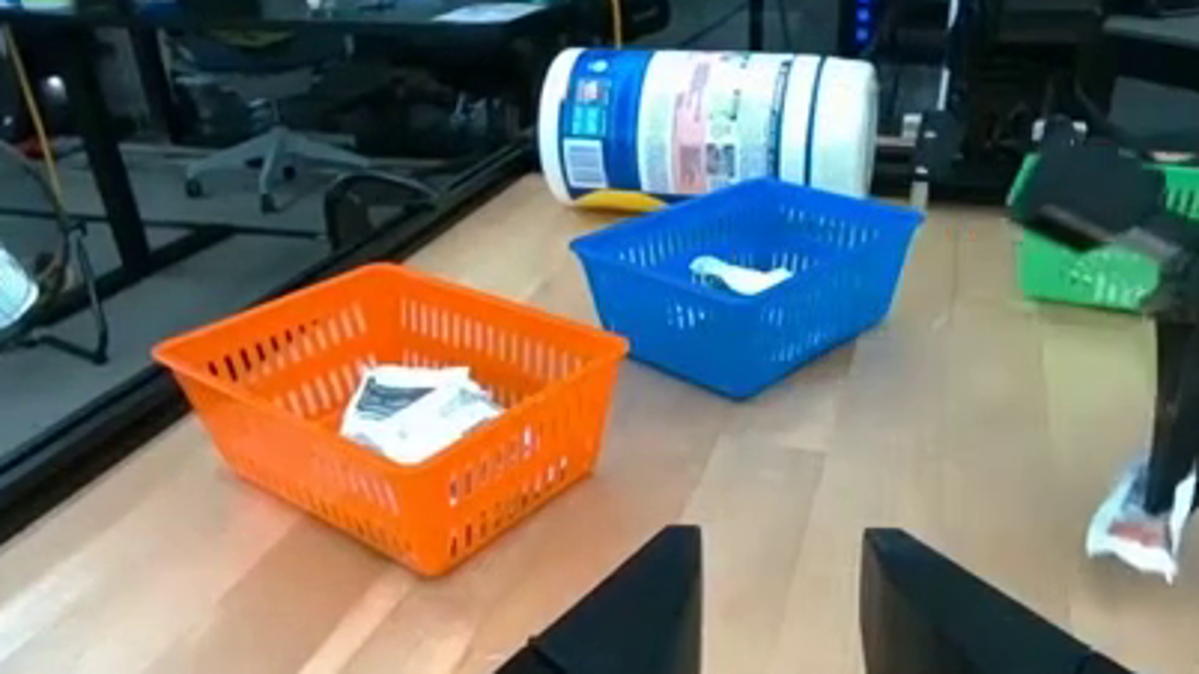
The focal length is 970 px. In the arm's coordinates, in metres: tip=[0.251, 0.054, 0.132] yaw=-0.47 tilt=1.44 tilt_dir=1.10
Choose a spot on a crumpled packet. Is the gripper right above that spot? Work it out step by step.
Crumpled packet: at (1134, 523)
Spot straight below the gripper: below the picture
Gap right in the picture: about 0.141 m
Gap up in the picture: about 0.187 m
Picture right, in the arm's axes = (cos(yaw), sin(yaw)) = (cos(-0.47), sin(-0.47)) = (0.892, -0.453)
Picture up, in the arm's axes = (-sin(yaw), cos(yaw)) = (0.453, 0.892)
Move = gap right * picture right + gap up * picture up = 0.141 * (0.892, -0.453) + 0.187 * (0.453, 0.892) = (0.210, 0.103) m
Goal = tip + move = (0.251, 0.054) + (0.210, 0.103) = (0.461, 0.157) m
Length of the move = sqrt(0.210^2 + 0.103^2) = 0.234 m
Lined up (within 0.02 m)? 0.234 >= 0.02, so no
